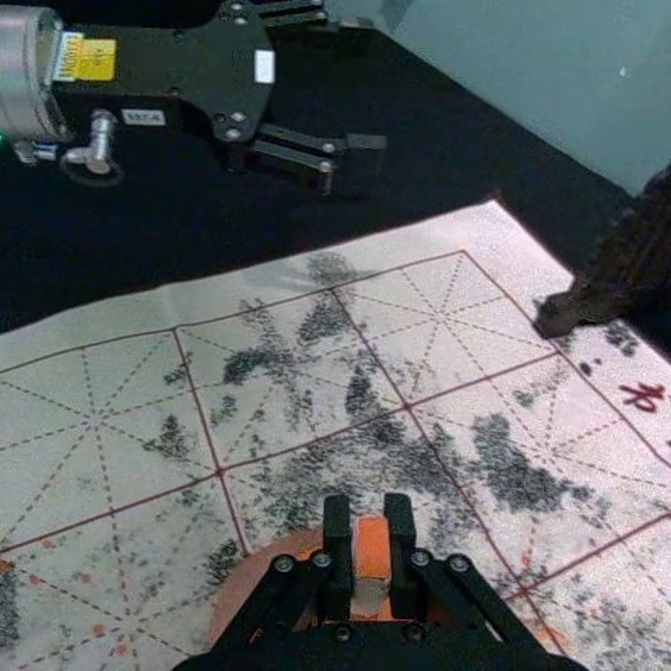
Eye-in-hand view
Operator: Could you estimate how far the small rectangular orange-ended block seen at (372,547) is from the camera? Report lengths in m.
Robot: Roughly 0.149 m.
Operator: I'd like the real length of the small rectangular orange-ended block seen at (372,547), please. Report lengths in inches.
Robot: Roughly 0.7 in.
